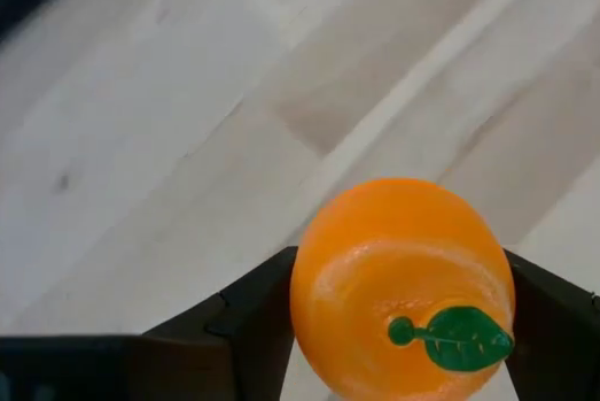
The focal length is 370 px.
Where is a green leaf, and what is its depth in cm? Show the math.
Pixel: (466, 339)
Edges: (390, 339), (512, 339)
Span in pixels = 512 - 390 = 122 px
True span ≈ 2.3 cm
Distance from the camera = focal length · true span / span in pixels = 370 · 2.3 / 122 = 7.0 cm
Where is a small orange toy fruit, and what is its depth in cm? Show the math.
Pixel: (403, 287)
Edges: (291, 288), (513, 288)
Span in pixels = 513 - 291 = 222 px
True span ≈ 4.7 cm
Distance from the camera = focal length · true span / span in pixels = 370 · 4.7 / 222 = 7.8 cm
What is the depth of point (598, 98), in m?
0.174
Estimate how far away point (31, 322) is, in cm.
14.8
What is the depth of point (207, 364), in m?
0.048
